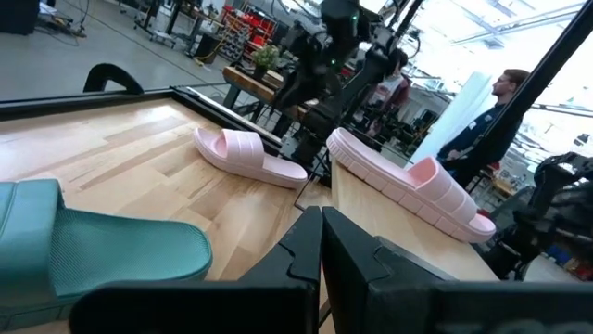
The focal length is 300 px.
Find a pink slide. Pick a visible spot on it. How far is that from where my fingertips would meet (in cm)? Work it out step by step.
Where the fingertips would meet: at (326, 222), depth ≈ 11.0 cm
Pink slide: at (232, 148), depth ≈ 53.7 cm
Forward = object depth − fingertip depth = 53.7 − 11.0 = 42.7 cm
Right of the fingertips ≈ -12.9 cm
Down from the fingertips ≈ -5.6 cm
Total distance = √(forward² + right² + down²) = √(42.7² + (-12.9)² + (-5.6)²) = 45.0 cm
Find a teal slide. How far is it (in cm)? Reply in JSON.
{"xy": [72, 250], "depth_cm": 23.7}
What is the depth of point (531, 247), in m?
0.76
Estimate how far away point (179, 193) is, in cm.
40.9
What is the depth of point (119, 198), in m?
0.34
